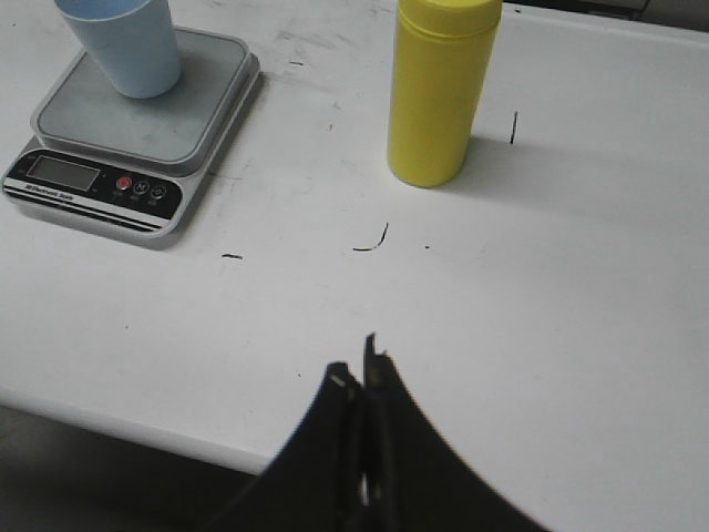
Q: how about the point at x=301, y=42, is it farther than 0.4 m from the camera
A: yes
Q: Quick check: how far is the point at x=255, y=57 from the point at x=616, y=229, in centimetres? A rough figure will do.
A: 34 cm
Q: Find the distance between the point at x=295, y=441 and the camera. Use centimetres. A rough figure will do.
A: 8 cm
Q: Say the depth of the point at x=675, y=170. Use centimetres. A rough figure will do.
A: 45 cm
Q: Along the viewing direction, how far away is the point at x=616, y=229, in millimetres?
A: 418 mm
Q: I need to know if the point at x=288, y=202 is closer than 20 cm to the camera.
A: no
